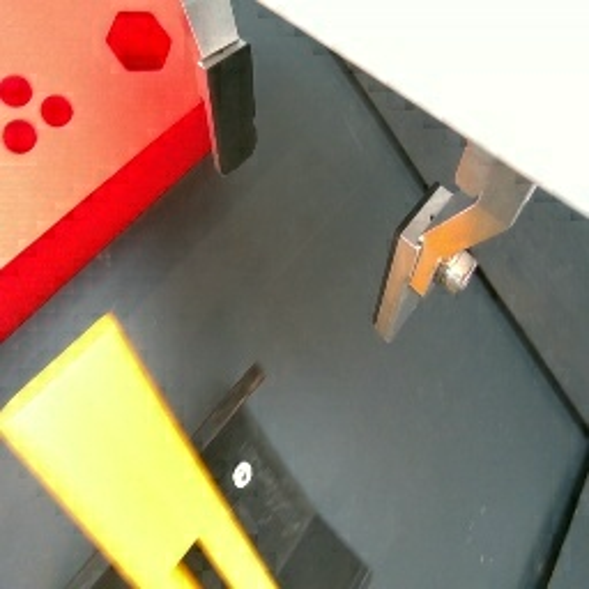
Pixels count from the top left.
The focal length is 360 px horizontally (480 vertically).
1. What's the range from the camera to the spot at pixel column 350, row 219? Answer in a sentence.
Seen from the camera, the spot at pixel column 350, row 219 lies at a depth of 28.3 cm.
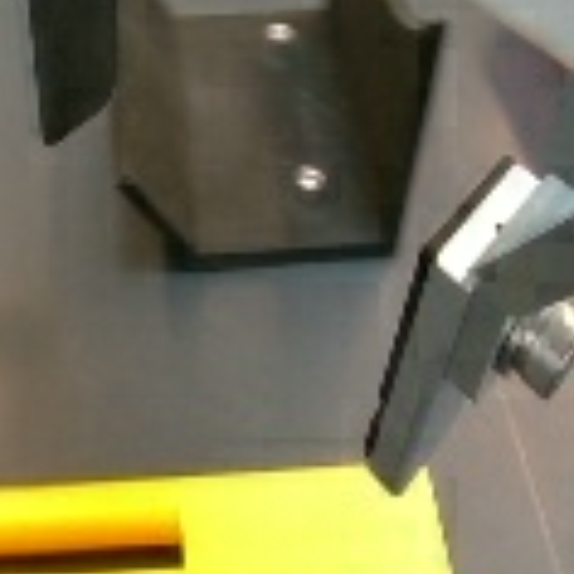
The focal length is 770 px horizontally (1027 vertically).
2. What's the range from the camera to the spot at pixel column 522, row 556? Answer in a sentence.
Seen from the camera, the spot at pixel column 522, row 556 lies at a depth of 24.1 cm.
